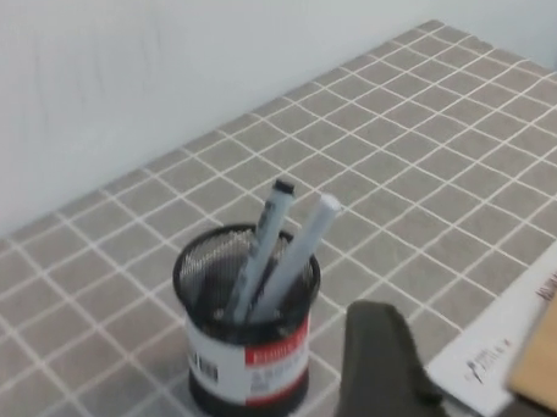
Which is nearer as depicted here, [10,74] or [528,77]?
[10,74]

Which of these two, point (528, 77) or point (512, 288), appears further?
point (528, 77)

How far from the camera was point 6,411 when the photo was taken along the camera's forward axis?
0.457 m

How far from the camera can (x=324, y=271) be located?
1.788 feet

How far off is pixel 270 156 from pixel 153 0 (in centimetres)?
17.1

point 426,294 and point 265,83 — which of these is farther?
point 265,83

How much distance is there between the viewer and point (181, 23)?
2.011ft

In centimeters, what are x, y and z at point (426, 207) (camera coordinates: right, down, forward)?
(11.8, -0.1, 59.9)

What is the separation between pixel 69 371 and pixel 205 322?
135mm

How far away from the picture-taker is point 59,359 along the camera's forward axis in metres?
0.488

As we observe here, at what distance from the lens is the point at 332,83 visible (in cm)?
76.6

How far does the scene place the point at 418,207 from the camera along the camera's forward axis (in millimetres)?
600

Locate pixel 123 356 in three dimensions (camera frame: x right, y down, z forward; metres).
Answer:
(-0.102, 0.098, 0.488)

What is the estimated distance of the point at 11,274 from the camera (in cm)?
55.6

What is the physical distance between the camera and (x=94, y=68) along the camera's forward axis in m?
0.574

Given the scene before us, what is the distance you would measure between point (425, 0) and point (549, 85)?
0.179 metres

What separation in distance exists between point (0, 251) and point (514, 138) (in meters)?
0.448

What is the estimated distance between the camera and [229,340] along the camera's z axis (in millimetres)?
399

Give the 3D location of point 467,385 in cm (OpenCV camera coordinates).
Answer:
(11.4, 10.8, 46.2)

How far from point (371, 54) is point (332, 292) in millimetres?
370

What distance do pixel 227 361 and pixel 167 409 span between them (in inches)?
2.78
